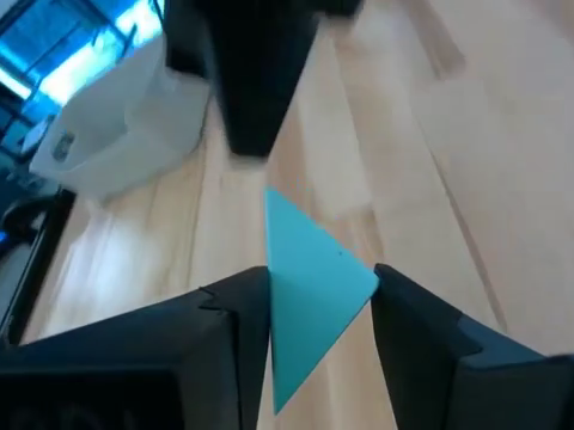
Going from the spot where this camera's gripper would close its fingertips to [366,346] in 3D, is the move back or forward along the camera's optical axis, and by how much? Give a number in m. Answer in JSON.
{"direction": "forward", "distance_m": 0.090}

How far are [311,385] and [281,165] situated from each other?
17.3 centimetres

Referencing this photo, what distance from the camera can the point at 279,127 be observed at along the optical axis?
0.124m

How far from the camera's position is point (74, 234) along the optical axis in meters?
0.469

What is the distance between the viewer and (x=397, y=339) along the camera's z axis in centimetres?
8.3

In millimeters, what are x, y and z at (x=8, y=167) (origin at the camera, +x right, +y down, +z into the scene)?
(-2373, -404, 3244)

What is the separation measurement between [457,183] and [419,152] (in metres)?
0.037

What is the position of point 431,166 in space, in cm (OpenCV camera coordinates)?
(8.8, -2.9, 23.7)

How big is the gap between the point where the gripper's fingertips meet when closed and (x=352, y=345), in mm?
110

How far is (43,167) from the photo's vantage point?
44.5cm

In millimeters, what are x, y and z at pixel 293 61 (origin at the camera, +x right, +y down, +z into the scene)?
(2, -55, 138)

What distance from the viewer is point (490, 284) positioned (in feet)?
0.601

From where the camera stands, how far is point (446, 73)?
0.889 feet

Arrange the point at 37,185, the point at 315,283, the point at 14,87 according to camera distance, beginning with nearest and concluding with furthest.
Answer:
the point at 315,283 → the point at 37,185 → the point at 14,87

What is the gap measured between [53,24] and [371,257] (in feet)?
15.957

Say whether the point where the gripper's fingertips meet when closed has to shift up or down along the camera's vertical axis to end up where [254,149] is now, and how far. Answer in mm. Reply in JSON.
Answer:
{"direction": "up", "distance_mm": 40}

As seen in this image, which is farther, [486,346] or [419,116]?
[419,116]

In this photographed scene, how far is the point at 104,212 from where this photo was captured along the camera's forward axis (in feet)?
1.497

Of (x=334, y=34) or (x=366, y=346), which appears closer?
(x=366, y=346)

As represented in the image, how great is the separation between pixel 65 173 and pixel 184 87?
16.9cm

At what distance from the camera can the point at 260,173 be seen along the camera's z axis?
12.90 inches

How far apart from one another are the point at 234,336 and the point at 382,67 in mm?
296

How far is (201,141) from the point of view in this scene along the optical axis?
0.415 meters

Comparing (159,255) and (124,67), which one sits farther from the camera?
(124,67)

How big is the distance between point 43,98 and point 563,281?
197.86 inches

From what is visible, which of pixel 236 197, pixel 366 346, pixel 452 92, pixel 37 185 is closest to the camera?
pixel 366 346

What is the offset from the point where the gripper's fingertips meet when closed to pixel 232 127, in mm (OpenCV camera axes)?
(-25, -47, 8)
